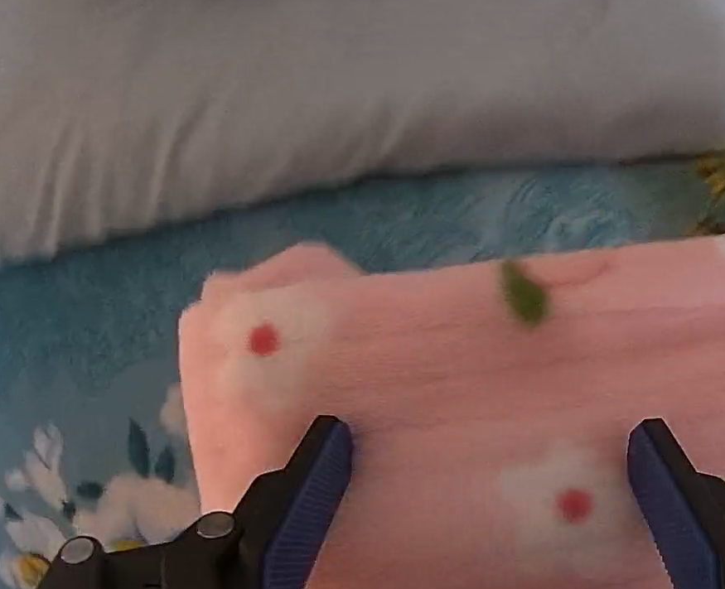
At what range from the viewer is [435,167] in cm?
23.1

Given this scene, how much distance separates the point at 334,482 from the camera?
0.108 m

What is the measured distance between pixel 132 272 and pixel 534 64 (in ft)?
0.724

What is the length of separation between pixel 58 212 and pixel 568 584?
0.829ft

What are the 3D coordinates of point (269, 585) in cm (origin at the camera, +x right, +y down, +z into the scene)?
(-1.7, 4.5, 7.0)

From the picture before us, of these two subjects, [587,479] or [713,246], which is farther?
[713,246]

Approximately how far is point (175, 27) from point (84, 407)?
0.203 meters

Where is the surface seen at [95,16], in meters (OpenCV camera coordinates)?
(-0.184, -0.172, 0.263)

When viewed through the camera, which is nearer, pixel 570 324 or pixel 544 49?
pixel 570 324

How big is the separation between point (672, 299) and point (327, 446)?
10.5cm

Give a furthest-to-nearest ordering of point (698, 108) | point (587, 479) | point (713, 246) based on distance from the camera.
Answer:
1. point (698, 108)
2. point (713, 246)
3. point (587, 479)

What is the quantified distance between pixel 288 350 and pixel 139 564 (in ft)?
0.242

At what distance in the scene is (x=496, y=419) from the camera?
0.121m

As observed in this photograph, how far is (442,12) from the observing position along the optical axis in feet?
0.776

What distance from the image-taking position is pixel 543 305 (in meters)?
0.135

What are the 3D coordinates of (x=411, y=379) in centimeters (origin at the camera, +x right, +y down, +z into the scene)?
(1.2, 2.2, 13.0)

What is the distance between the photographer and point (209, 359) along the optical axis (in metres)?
0.147

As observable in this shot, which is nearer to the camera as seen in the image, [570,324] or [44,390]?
[570,324]

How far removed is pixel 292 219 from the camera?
24.2 centimetres

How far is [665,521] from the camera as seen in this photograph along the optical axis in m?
0.078

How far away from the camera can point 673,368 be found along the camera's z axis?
0.393ft

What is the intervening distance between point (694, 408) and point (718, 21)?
10.32 inches

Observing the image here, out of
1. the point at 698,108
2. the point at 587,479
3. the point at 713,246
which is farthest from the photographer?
the point at 698,108
